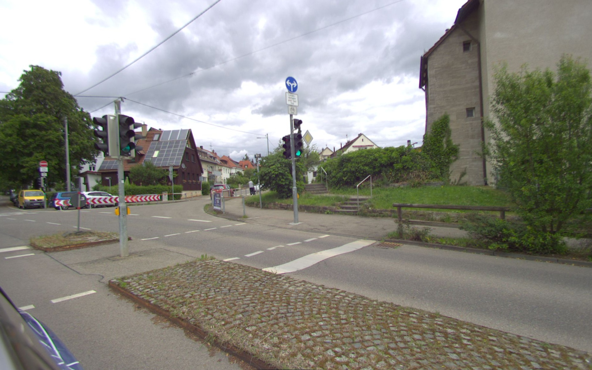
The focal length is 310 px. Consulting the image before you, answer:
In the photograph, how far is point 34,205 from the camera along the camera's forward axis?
1241 inches

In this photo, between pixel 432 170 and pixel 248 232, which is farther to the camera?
pixel 432 170

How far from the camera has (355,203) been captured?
13.1 m

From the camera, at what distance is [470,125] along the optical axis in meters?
15.1

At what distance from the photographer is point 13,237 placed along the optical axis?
1020 cm

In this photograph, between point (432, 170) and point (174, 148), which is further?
point (174, 148)

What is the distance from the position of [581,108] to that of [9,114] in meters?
53.9

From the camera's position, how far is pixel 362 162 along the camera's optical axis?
15902 millimetres

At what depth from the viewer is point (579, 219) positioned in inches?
217

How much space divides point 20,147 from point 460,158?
157 feet

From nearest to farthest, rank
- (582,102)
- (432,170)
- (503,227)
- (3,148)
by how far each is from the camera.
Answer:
1. (582,102)
2. (503,227)
3. (432,170)
4. (3,148)

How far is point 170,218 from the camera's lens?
1573cm

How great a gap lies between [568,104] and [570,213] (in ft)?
6.84

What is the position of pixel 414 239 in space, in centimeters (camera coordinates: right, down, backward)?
(306, 134, -764)

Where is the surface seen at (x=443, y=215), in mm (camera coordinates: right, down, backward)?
(4920, 1002, -9979)

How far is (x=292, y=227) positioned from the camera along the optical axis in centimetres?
1096

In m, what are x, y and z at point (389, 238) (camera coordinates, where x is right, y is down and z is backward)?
(2.59, 1.41, -8.16)

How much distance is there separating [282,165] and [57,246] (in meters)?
10.2

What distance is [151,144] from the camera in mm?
41901

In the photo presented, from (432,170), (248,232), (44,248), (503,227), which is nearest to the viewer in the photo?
(503,227)

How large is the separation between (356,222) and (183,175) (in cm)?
3416

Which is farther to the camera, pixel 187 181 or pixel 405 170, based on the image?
pixel 187 181

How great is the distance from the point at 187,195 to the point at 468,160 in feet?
116
